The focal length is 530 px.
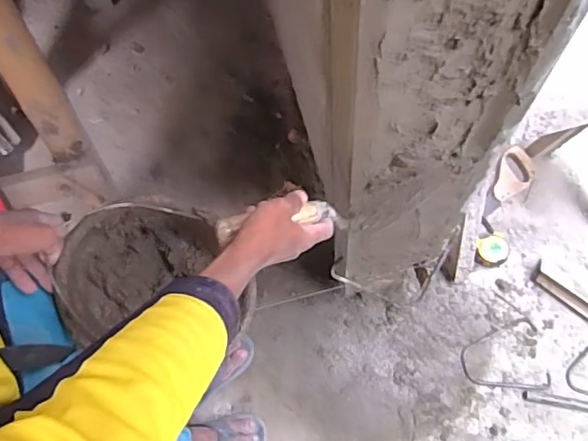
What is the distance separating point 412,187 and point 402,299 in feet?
2.137

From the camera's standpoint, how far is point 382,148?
0.567m

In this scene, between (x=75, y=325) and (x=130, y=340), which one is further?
(x=75, y=325)

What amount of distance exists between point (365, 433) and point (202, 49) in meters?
1.124

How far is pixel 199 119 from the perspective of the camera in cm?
149.4

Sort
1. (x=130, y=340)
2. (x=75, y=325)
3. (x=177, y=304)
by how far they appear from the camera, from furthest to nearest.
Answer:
(x=75, y=325), (x=177, y=304), (x=130, y=340)

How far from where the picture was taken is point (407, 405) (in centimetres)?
118.1

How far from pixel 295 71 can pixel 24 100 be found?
0.699 meters

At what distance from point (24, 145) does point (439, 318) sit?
1188 millimetres

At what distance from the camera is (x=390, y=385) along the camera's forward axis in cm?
120.2

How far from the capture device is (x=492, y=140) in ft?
2.026

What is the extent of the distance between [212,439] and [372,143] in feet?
2.724

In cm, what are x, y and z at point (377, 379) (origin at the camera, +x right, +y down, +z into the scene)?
(19.2, 36.6, 121.1)

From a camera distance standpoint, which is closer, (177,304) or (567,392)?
(177,304)

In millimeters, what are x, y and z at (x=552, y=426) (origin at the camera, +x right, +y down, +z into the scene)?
(557, 444, 1141)

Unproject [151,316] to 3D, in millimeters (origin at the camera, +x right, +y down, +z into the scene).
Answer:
(-114, 77, 419)

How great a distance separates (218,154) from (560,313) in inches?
36.97

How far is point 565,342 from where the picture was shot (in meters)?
1.198

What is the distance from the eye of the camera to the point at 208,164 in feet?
4.749

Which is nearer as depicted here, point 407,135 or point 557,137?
point 407,135

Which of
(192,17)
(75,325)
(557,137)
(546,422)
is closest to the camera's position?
(75,325)

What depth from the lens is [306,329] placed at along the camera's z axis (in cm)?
126.3

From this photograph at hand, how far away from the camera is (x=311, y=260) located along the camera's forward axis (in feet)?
4.007
